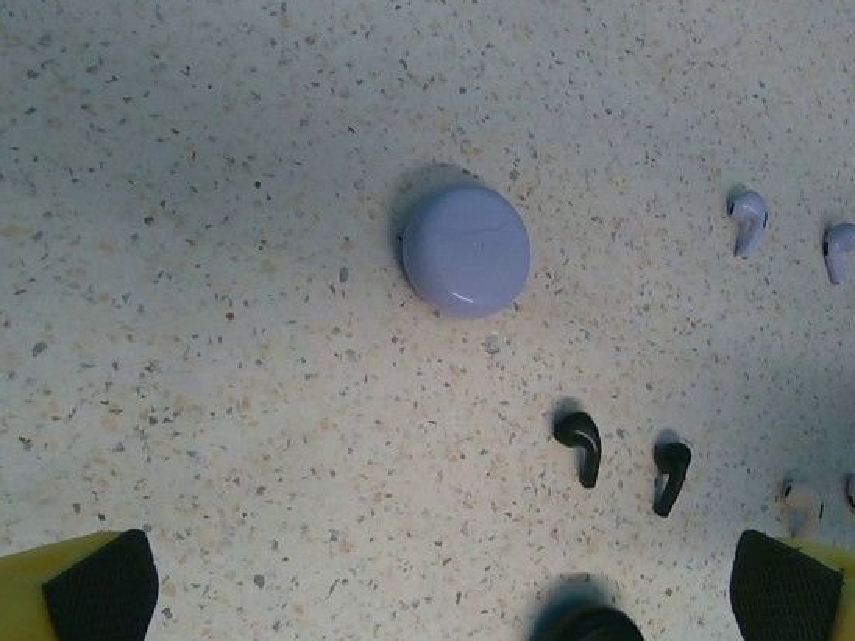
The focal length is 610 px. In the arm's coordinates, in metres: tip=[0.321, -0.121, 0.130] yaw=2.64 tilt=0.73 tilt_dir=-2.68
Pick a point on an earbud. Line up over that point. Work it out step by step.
Earbud: pixel (843, 237)
Going straight down, the gripper lands at: (280, 481)
Offset right in the picture: about 0.291 m
Offset up in the picture: about 0.115 m
Picture right, in the arm's axes = (cos(yaw), sin(yaw)) = (cos(2.64), sin(2.64)) = (-0.877, 0.481)
Picture up, in the arm's axes = (-sin(yaw), cos(yaw)) = (-0.481, -0.877)
Move = offset right * picture right + offset up * picture up = 0.291 * (-0.877, 0.481) + 0.115 * (-0.481, -0.877) = (-0.311, 0.039) m
Goal = tip + move = (0.321, -0.121) + (-0.311, 0.039) = (0.010, -0.082) m
Distance to move = sqrt((-0.311)^2 + 0.039^2) = 0.313 m
Lined up already (within 0.02 m)? 0.313 >= 0.02, so no
